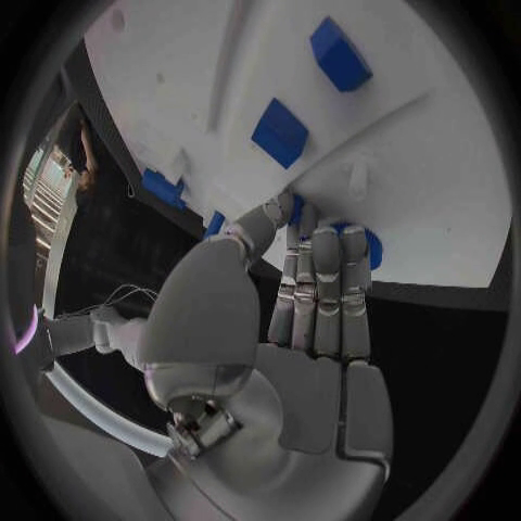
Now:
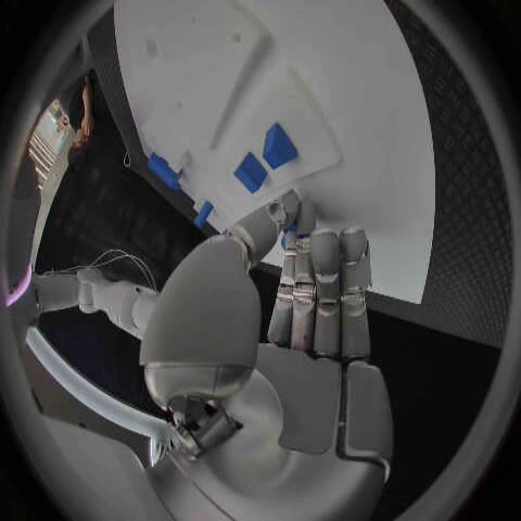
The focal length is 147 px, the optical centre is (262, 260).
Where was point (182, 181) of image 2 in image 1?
[185, 195]
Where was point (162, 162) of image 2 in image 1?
[158, 176]
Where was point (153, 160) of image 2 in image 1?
[148, 177]
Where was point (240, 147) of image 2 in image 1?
[250, 107]
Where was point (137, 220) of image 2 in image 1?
[150, 251]
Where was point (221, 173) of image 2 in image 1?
[229, 165]
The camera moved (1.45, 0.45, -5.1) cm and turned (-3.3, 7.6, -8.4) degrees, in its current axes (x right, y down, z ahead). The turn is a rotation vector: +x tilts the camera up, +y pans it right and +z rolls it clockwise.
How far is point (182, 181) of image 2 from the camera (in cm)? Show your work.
Same point in image 1: (185, 195)
Lens distortion: too large to triangulate
Estimated depth ≈ 25.9 cm
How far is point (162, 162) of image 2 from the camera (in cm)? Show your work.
Same point in image 1: (158, 176)
Lens distortion: too large to triangulate
Estimated depth ≈ 19.2 cm
